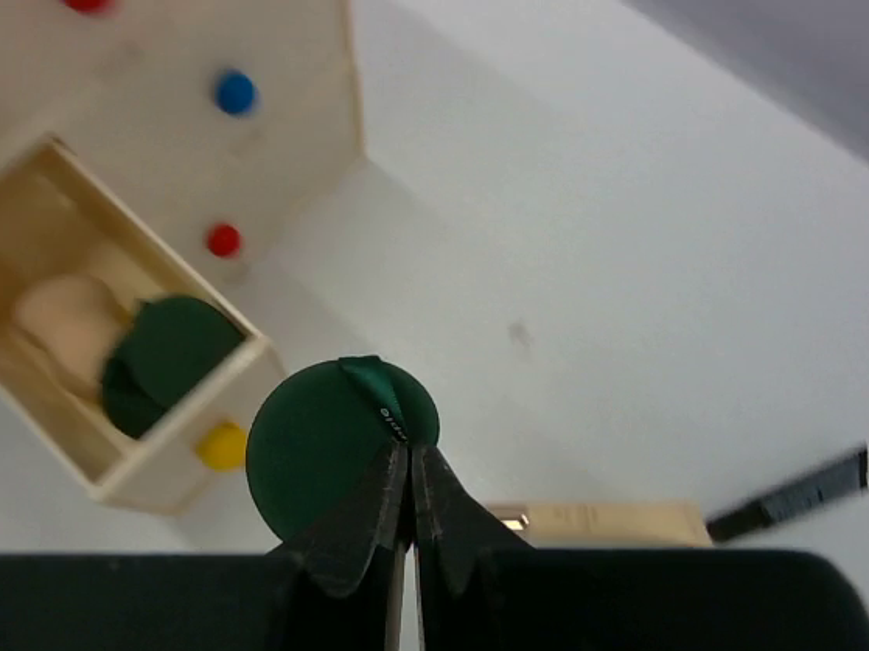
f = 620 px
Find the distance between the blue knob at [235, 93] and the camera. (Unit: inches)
About 10.8 in
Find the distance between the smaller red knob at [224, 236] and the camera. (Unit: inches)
About 13.4 in
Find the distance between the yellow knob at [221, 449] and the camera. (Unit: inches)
About 8.7 in
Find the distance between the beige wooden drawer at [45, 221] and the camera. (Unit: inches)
About 10.3 in
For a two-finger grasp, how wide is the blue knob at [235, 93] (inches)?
About 0.7 in
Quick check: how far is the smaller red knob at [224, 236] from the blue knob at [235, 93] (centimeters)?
About 8.6 cm
